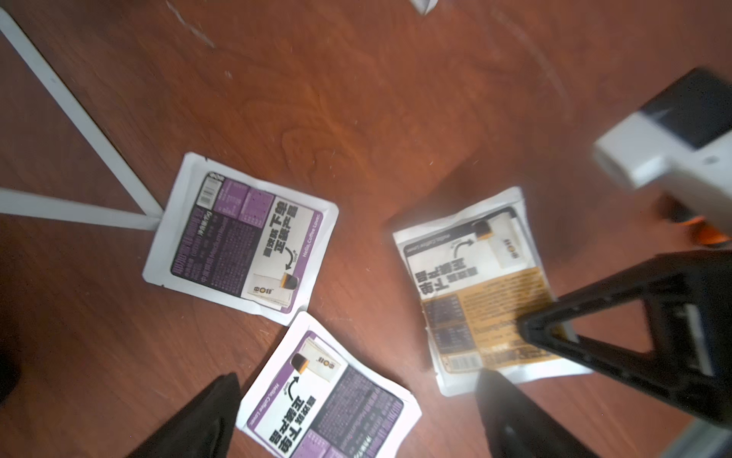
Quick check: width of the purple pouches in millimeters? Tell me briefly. It's about 126 millimeters across.
